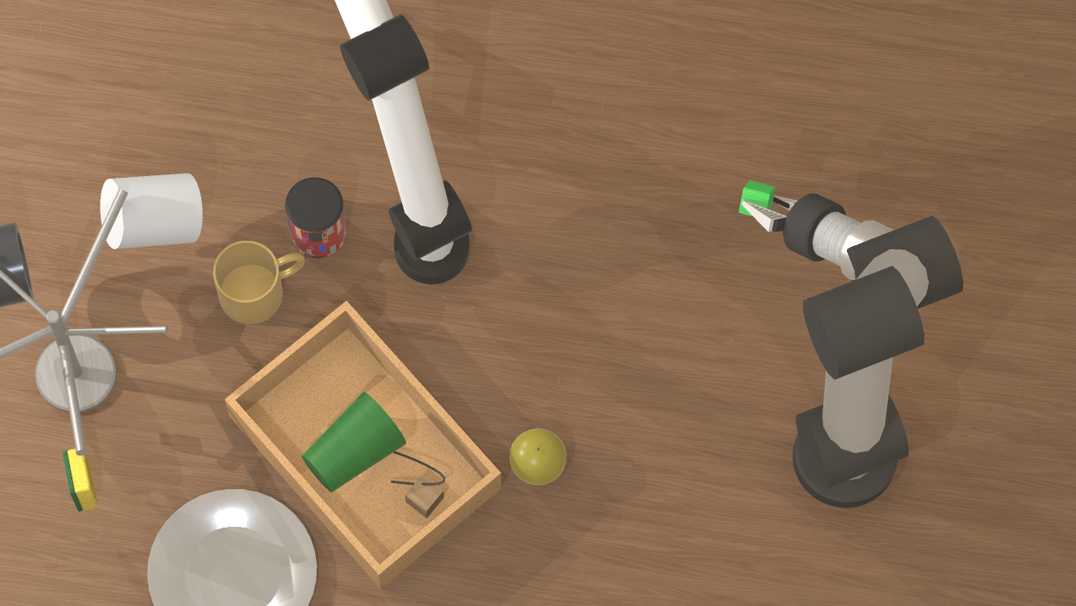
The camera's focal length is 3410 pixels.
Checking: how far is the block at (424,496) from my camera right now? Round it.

Approximately 4.3 meters.

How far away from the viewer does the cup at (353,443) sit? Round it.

Approximately 4.2 meters.

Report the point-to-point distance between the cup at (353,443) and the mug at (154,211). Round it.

Approximately 0.4 meters.

